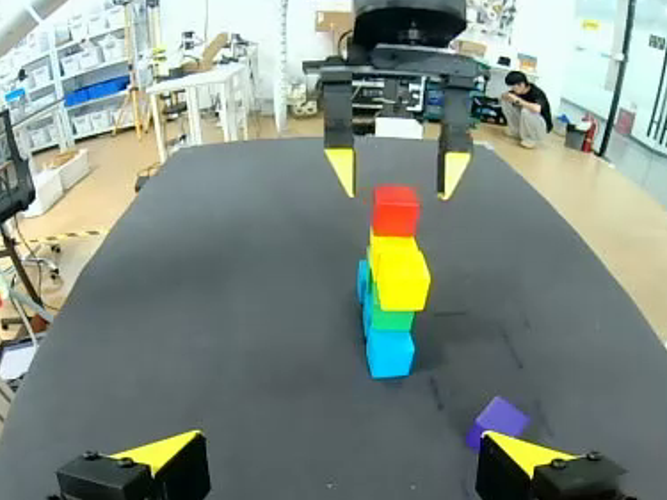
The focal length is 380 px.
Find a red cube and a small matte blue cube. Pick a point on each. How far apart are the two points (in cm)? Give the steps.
Red cube: pixel (393, 201), depth ~ 26.1 cm
Small matte blue cube: pixel (390, 349), depth ~ 27.6 cm
Difference in the image plane ~ 10.7 cm
Depth difference = 27.6 - 26.1 = 1.5 cm
Total distance = sqrt(difference in the image plane**2 + depth difference**2) = sqrt(10.7**2 + 1.5**2) = 10.8 cm
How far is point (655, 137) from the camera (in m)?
2.951
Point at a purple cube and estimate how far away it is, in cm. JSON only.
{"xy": [500, 417], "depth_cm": 23.2}
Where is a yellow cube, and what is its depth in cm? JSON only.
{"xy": [402, 278], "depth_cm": 24.5}
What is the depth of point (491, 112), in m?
3.904
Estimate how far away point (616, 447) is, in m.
0.239
